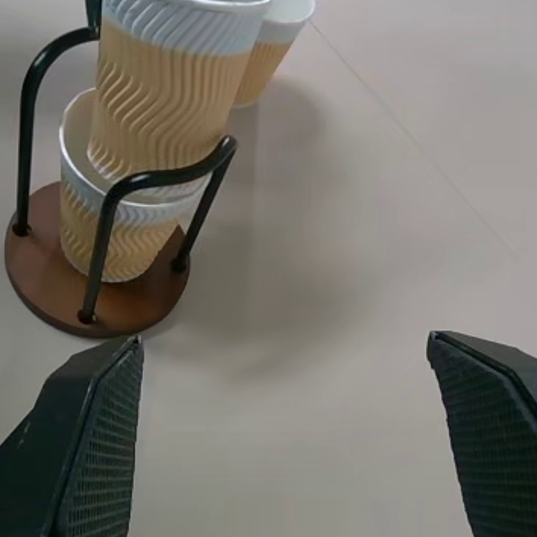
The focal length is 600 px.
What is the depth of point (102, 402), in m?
0.08
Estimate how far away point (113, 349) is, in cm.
9.3
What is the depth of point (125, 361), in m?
0.09
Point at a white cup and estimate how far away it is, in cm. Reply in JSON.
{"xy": [146, 219], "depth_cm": 28.1}
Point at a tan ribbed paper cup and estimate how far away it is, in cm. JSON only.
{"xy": [176, 34], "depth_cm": 20.8}
